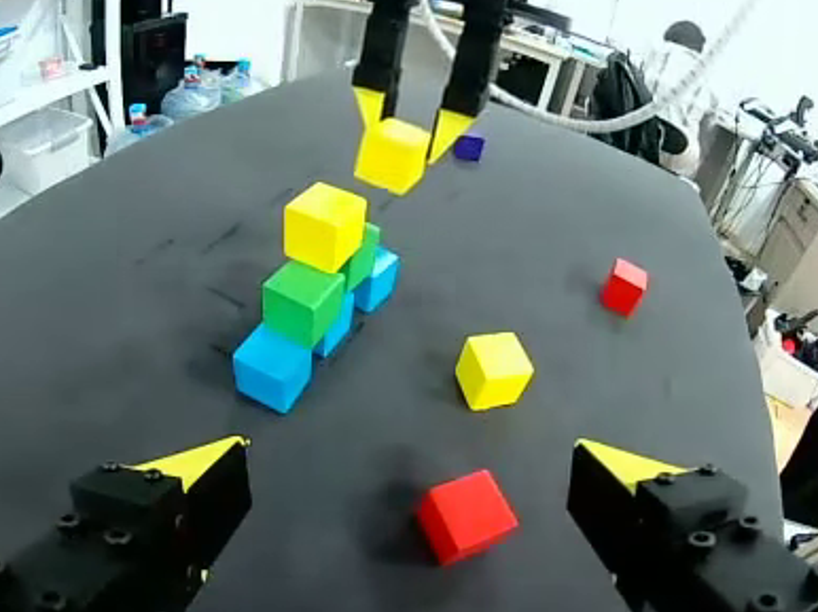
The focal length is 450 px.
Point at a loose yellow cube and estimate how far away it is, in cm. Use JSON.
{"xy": [492, 369], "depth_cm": 23.2}
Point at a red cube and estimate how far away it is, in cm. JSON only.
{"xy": [467, 511], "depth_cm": 16.8}
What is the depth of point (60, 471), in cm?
15.7
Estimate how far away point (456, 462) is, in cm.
21.7
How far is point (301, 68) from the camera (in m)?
2.904
